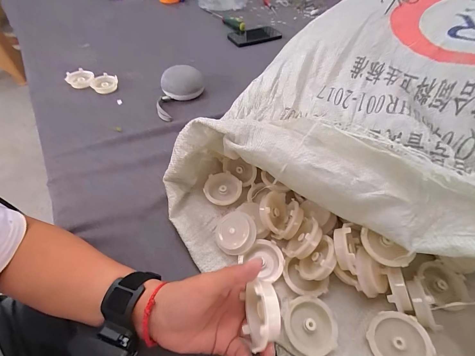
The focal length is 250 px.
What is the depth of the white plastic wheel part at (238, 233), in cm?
32.9
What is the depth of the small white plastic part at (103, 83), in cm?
57.9
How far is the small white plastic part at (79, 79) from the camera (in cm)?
58.1
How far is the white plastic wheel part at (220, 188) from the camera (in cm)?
39.2
